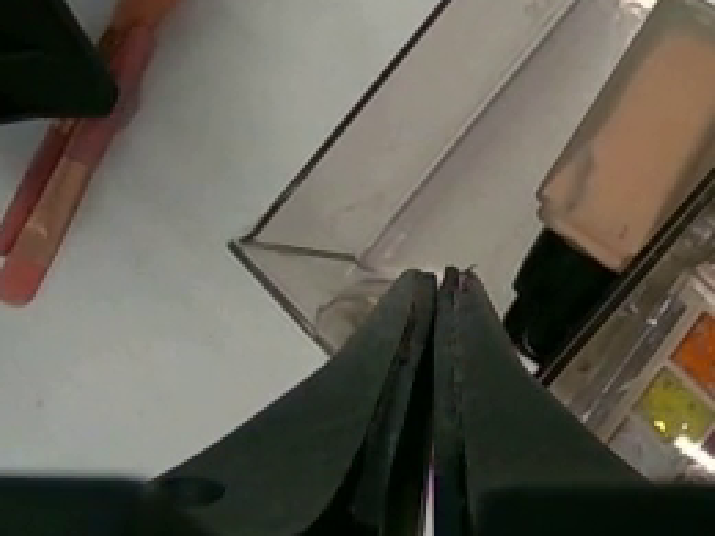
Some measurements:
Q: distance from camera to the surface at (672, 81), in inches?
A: 10.1
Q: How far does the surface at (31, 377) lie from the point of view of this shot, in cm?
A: 38.5
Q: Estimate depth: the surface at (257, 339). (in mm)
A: 344
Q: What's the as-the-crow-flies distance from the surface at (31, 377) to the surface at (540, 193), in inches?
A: 7.9
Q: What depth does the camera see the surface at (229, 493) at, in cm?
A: 7.8
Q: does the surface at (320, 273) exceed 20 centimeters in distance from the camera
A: yes
